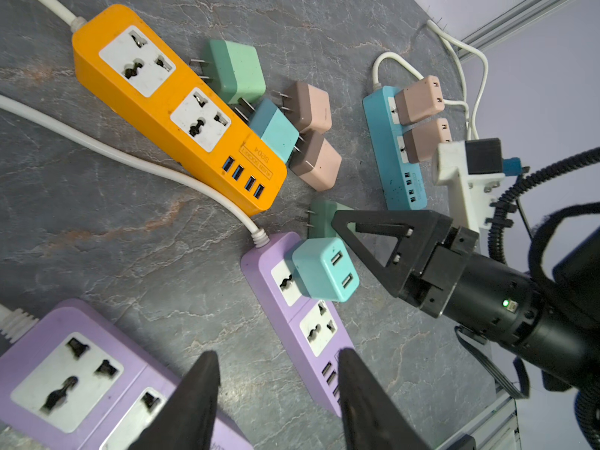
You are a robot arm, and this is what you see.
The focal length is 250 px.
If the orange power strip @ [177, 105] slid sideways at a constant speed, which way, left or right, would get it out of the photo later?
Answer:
right
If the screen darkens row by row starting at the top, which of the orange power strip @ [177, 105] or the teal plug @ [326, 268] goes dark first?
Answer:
the orange power strip
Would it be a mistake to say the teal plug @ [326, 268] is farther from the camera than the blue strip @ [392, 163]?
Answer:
yes
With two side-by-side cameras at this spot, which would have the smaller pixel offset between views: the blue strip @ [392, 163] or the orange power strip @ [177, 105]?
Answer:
the blue strip
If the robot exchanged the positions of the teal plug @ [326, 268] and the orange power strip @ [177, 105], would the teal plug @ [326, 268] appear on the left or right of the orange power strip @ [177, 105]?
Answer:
left
